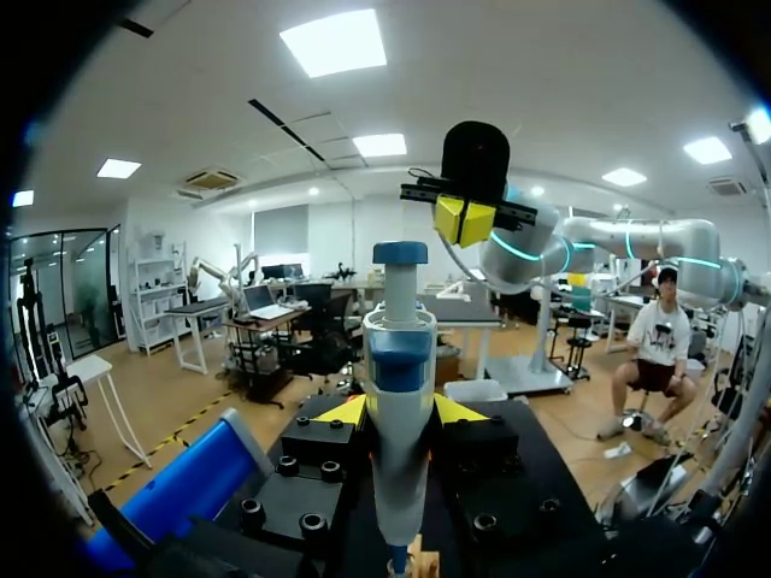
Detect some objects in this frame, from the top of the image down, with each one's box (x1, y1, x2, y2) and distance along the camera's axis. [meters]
1. computer monitor: [284, 264, 304, 279], 5.467 m
2. computer monitor: [261, 265, 286, 279], 5.397 m
3. computer monitor: [294, 283, 331, 308], 3.922 m
4. black office chair: [279, 284, 360, 383], 1.717 m
5. laptop: [245, 285, 293, 320], 2.090 m
6. computer monitor: [245, 285, 273, 311], 2.067 m
7. black office chair: [325, 293, 363, 395], 2.061 m
8. black stool: [565, 315, 592, 381], 2.235 m
9. white plastic box: [443, 379, 507, 402], 1.725 m

